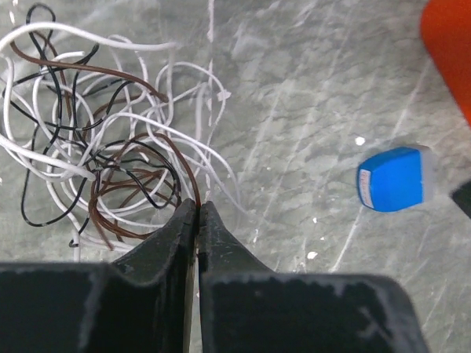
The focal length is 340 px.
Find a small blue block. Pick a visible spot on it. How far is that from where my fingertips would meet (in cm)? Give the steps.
Where the fingertips would meet: pixel (199, 206), depth ≈ 14.9 cm
Small blue block: pixel (396, 174), depth ≈ 24.4 cm
Ahead = object depth − fingertip depth = 24.4 − 14.9 = 9.5 cm
Right of the fingertips ≈ 13.8 cm
Down from the fingertips ≈ -1.2 cm
Total distance = √(ahead² + right² + down²) = √(9.5² + 13.8² + (-1.2)²) = 16.8 cm
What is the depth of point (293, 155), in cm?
24.1
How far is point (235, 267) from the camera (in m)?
0.077
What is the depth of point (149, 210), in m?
0.221
